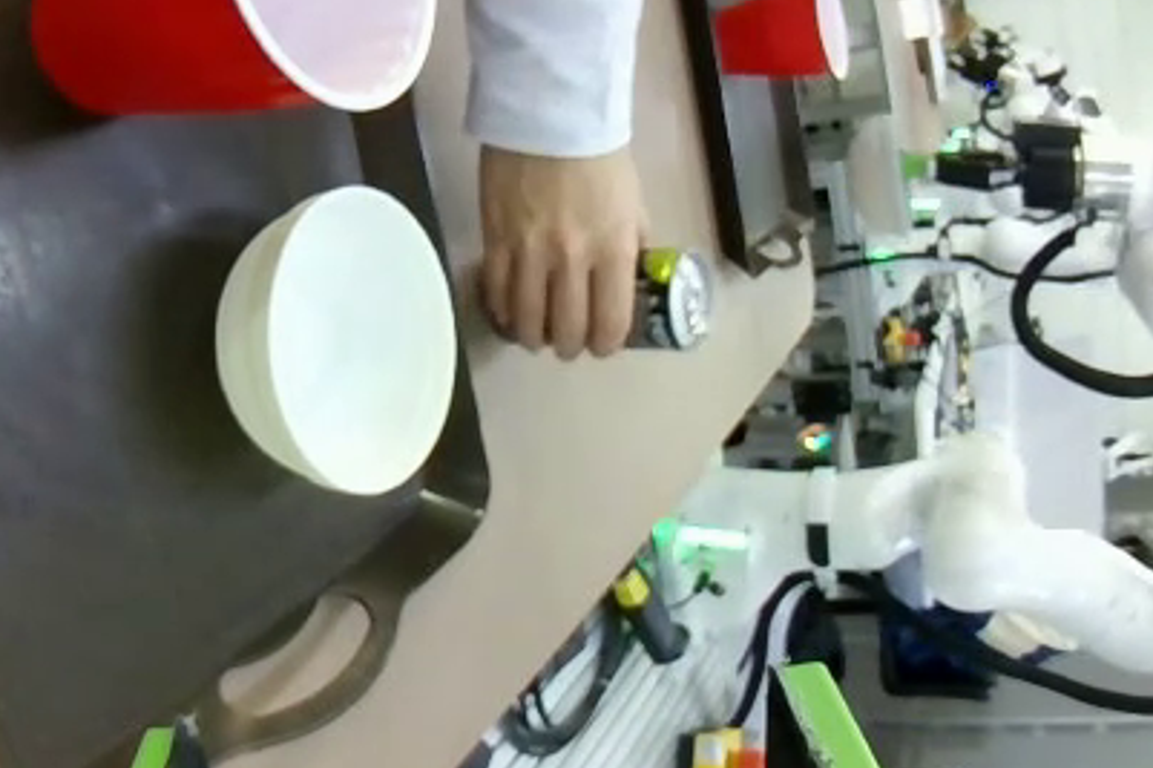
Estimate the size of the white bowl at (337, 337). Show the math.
Real span ≈ 10.5 cm
Opposite edges: (336, 188), (336, 490)
Apparent span = 490 - 188 = 302 px
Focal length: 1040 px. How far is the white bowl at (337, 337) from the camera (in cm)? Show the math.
Depth = focal length * real span / apparent span = 1040 * 10.5 / 302 = 36.2 cm
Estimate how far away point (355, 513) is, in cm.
45.2
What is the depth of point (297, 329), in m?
0.352
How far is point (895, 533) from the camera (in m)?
1.020
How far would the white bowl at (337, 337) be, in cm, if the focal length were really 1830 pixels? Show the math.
Depth = focal length * real span / apparent span = 1830 * 10.5 / 302 = 63.6 cm
